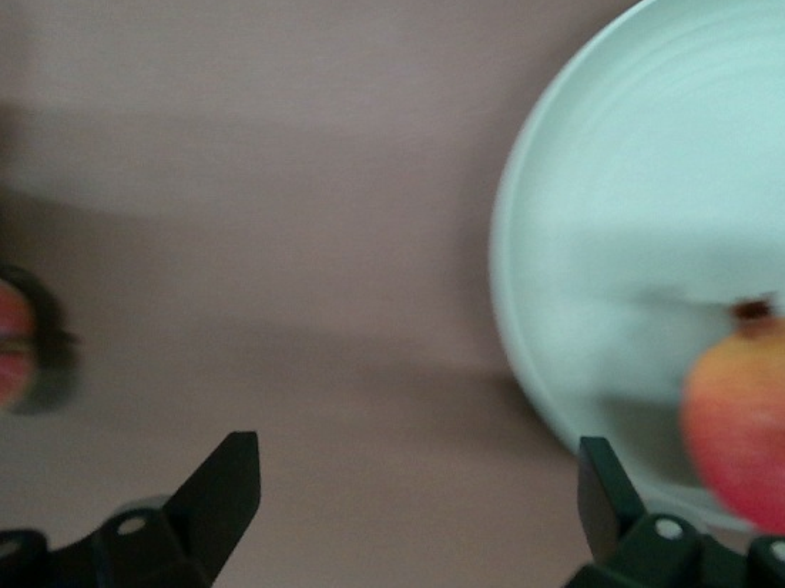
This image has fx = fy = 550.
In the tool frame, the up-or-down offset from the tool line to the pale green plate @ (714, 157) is 90 millimetres up.
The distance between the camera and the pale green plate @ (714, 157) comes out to 229 millimetres.
